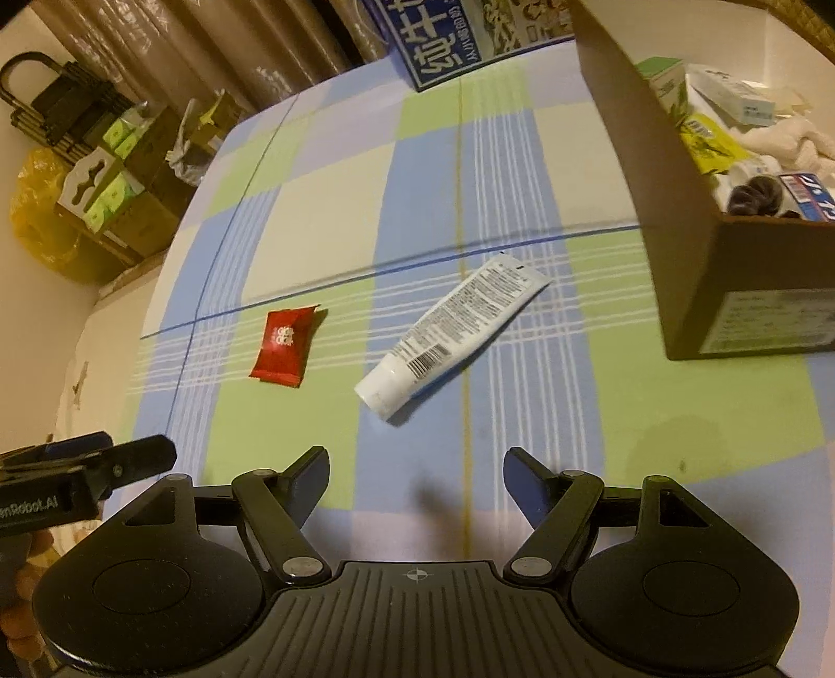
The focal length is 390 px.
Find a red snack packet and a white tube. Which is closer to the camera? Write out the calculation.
Red snack packet: pixel (282, 356), depth ~ 28.2 cm
White tube: pixel (474, 312), depth ~ 24.5 cm
Depths: 24.5 < 28.2
Closer to the camera: white tube
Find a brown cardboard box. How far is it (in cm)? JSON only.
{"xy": [740, 286], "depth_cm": 11.7}
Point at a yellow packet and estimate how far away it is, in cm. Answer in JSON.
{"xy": [711, 147], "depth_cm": 21.2}
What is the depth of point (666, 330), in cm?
19.0
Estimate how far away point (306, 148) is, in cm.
43.2
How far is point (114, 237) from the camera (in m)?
1.040
